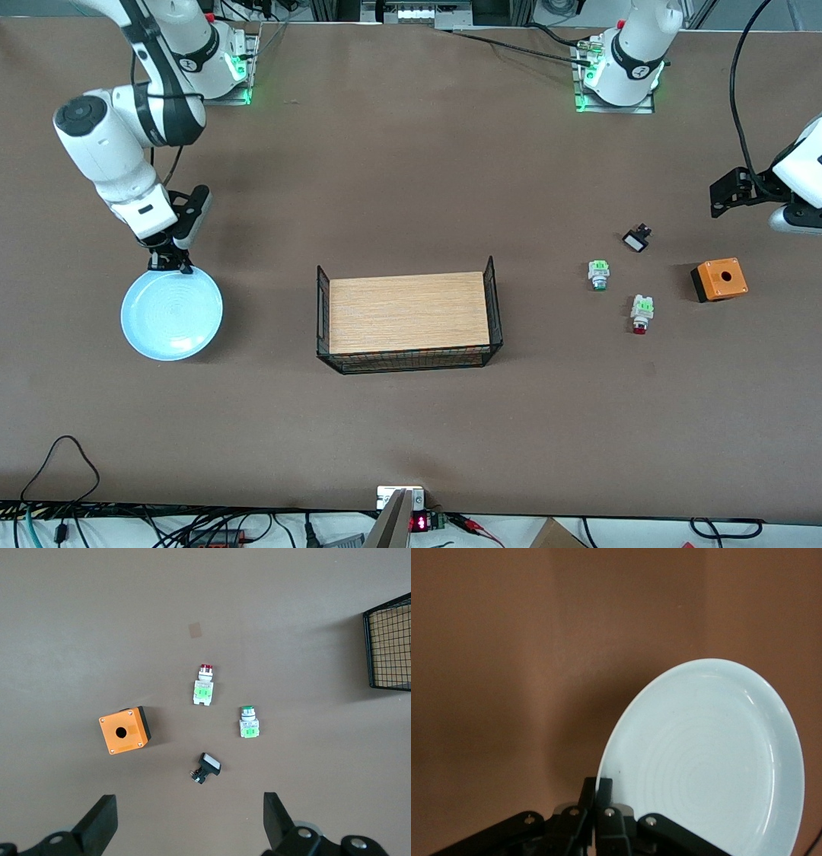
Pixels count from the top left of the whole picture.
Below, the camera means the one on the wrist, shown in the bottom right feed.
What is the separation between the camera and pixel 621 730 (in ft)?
0.53

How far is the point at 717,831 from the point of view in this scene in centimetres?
19.1

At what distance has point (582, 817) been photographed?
4.48 inches

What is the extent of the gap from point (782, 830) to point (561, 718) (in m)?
0.21

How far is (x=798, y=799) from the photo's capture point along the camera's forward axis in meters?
0.20

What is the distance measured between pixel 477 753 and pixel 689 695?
20.5cm

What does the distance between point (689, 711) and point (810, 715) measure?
0.29m

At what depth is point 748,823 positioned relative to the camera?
20.1 cm

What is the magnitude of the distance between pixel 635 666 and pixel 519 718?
0.14 m

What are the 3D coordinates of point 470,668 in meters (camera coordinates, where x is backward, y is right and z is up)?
(-0.237, -0.138, 0.031)

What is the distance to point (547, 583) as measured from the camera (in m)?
0.25

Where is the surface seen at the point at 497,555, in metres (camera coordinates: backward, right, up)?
(-0.237, -0.112, 0.137)

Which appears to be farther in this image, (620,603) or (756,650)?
(756,650)

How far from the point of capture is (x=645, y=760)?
0.17 m

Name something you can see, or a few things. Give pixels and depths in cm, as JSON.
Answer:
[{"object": "plate", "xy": [713, 760], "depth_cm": 18.9}]

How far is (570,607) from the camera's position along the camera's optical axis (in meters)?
0.26

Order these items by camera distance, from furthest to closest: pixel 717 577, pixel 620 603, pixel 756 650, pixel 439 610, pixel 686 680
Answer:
pixel 756 650, pixel 717 577, pixel 620 603, pixel 439 610, pixel 686 680

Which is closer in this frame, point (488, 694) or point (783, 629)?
point (488, 694)
